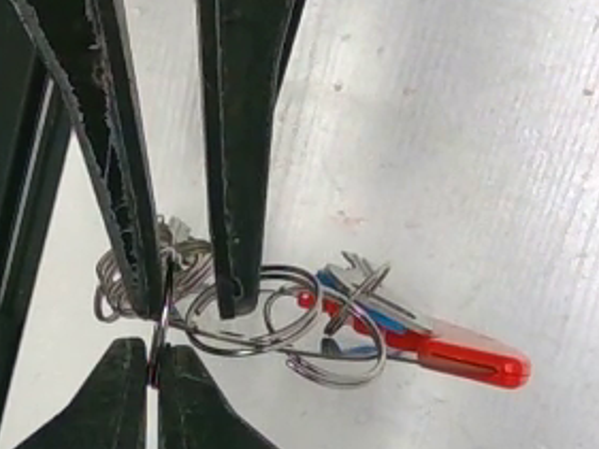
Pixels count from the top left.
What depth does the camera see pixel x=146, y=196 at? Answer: 12.0 cm
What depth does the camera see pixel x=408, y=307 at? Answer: 33.2 cm
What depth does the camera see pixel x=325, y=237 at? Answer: 33.9 cm
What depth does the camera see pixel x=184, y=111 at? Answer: 34.9 cm
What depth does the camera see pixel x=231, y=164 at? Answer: 11.7 cm
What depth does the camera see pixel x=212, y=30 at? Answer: 10.8 cm
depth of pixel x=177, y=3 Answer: 35.0 cm
